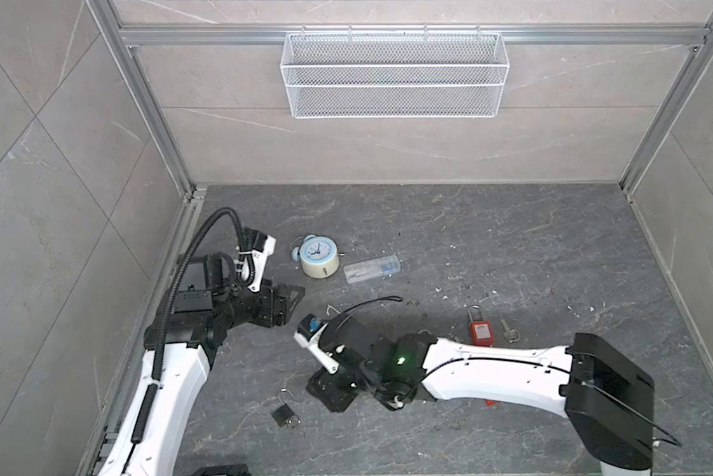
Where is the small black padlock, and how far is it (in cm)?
(283, 414), 85.9 cm
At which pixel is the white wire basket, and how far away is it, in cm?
(322, 85), 101.2 cm
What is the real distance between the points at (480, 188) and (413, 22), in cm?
47.7
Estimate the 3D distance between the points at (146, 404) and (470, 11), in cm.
85.5
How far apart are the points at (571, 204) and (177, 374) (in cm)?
100.7
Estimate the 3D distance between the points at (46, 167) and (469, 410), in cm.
84.9
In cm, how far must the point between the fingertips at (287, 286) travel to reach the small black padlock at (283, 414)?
24.7
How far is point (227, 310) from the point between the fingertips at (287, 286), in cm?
16.5
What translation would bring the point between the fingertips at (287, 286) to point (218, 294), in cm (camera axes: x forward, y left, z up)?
-16.2, 6.3, 1.0
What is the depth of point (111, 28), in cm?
90.6
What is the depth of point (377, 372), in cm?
62.1
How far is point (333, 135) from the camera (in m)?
1.158
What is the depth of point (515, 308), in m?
1.009
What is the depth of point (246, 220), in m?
1.168
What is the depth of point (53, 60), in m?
0.785
